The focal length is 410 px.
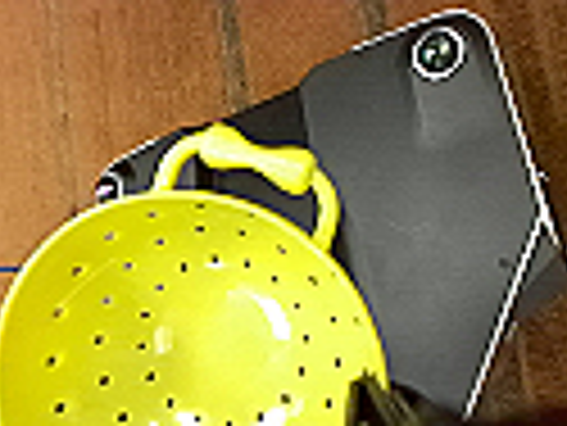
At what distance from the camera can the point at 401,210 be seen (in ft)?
1.451

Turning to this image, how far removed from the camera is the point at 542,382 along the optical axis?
0.604 meters

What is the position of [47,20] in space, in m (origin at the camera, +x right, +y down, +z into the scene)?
(-0.656, -0.542, 1.212)

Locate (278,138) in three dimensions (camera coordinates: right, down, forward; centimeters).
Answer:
(-0.5, -9.4, 51.4)

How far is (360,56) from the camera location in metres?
0.473

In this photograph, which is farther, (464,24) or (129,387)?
(464,24)

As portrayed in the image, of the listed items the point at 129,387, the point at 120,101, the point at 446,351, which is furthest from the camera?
the point at 120,101

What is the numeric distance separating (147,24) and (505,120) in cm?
91.2

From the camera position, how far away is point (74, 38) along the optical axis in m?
1.155

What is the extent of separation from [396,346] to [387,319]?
0.029m

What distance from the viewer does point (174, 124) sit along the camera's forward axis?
0.988 m

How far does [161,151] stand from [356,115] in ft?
1.005

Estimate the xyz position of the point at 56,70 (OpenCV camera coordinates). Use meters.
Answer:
(-0.621, -0.396, 1.192)

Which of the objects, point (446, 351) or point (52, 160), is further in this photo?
point (52, 160)

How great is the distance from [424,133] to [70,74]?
107.0cm

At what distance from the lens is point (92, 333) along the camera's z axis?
5.67 inches

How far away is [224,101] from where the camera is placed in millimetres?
914

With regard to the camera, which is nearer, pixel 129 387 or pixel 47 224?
pixel 129 387

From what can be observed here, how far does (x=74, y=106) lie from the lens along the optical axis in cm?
115.7

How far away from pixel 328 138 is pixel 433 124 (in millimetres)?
120

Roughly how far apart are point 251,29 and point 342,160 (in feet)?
1.770

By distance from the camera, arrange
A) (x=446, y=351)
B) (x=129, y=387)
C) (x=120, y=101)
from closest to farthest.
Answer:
(x=129, y=387) < (x=446, y=351) < (x=120, y=101)

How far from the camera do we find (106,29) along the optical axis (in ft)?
3.589
